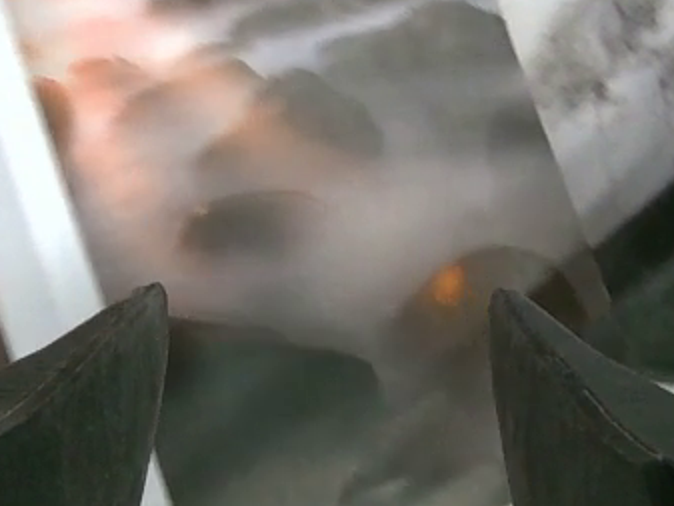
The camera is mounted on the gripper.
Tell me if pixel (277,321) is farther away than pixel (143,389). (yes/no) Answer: Yes.
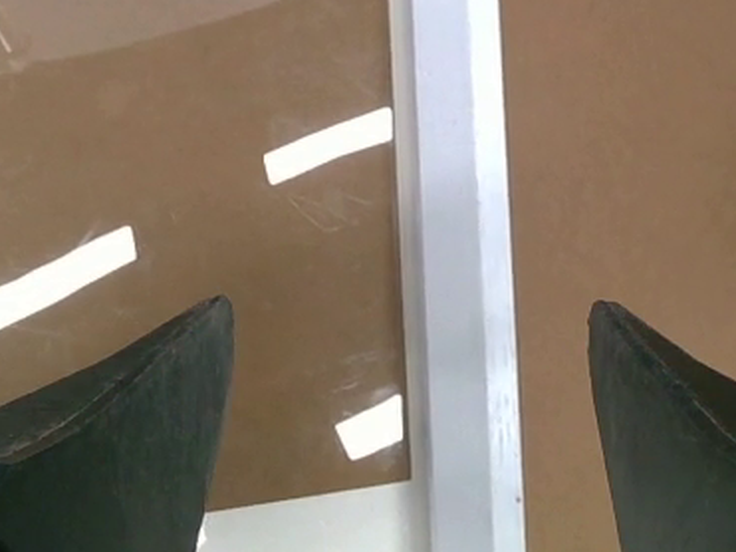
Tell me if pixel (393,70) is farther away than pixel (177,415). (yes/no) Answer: Yes.
